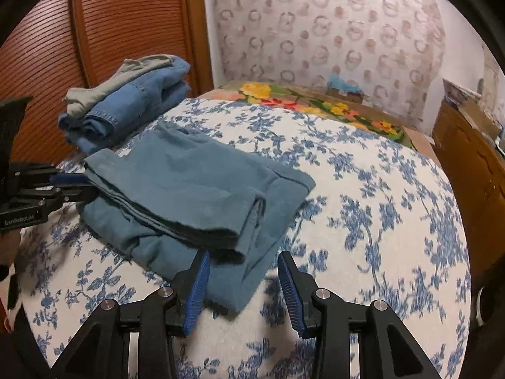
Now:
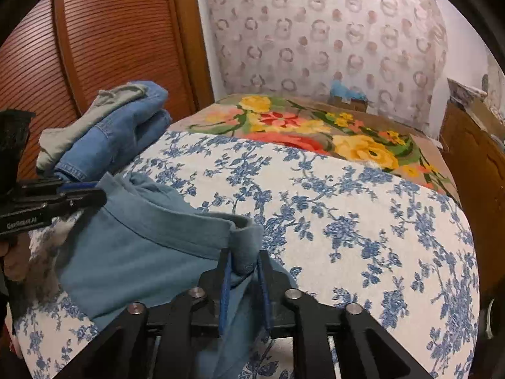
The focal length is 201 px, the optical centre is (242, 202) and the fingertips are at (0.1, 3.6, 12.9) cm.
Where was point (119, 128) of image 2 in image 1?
[151, 86]
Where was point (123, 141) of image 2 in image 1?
[153, 97]
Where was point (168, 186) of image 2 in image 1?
[197, 130]
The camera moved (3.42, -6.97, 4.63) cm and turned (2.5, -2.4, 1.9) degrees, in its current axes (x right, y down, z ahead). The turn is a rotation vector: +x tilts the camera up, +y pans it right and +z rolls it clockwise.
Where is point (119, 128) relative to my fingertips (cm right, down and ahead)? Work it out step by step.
Same point in image 1: (151, 86)
Lens distortion: too large to triangulate
Depth ≈ 24.6 cm
Right of the camera ≈ -18.6 cm
Down from the camera ≈ -11.2 cm
Offset = (right, down, depth) − fingertips = (-18.6, -11.2, 24.6) − (0.1, 3.6, 12.9) = (-18.7, -14.8, 11.7) cm
Would closing now pinch that exact spot? no
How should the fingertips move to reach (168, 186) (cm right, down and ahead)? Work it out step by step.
Same point in image 1: (197, 130)
Lens distortion: too large to triangulate
Depth ≈ 23.0 cm
Right of the camera ≈ -9.0 cm
Down from the camera ≈ -2.0 cm
Offset = (right, down, depth) − fingertips = (-9.0, -2.0, 23.0) − (0.1, 3.6, 12.9) = (-9.1, -5.6, 10.1) cm
Would closing now pinch that exact spot? no
